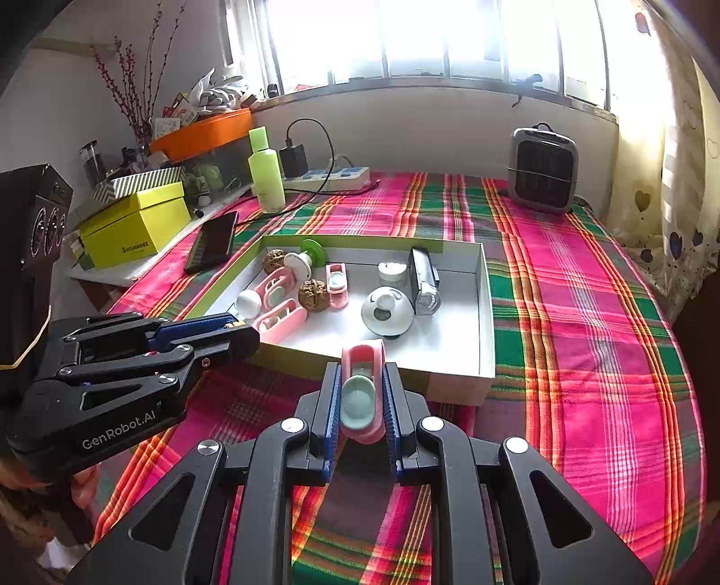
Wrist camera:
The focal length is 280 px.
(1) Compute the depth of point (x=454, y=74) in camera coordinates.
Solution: Around 17.2 in.
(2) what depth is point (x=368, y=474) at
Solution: I'd estimate 5.5 in.
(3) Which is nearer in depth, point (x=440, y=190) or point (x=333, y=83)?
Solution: Point (x=440, y=190) is the nearer one.
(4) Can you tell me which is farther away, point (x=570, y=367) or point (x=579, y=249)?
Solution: Point (x=579, y=249).
